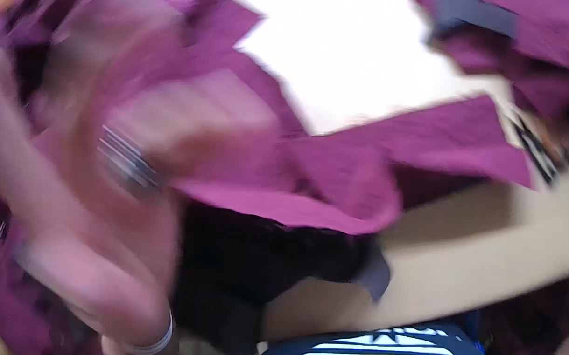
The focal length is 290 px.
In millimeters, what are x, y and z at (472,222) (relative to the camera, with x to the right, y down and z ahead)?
(189, 42, 240)

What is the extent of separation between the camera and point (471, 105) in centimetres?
25.2

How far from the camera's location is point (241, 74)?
10.60 inches

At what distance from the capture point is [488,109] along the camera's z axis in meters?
0.249

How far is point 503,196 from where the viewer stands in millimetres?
235

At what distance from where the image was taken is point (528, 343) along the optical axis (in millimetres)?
408

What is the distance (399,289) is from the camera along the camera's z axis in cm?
24.8

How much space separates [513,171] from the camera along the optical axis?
206 mm

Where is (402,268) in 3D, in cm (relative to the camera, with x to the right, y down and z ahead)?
(11.2, 8.7, 24.8)

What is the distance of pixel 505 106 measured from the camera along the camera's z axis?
0.814 ft

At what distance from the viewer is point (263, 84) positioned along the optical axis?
268mm
